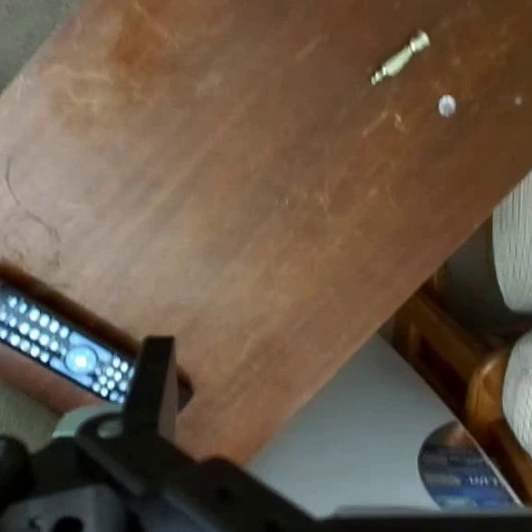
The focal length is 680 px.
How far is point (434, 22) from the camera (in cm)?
56.4
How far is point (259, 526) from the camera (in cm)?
8.5
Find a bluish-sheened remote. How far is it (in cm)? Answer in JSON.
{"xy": [7, 314], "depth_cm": 55.4}
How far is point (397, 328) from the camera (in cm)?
124.4
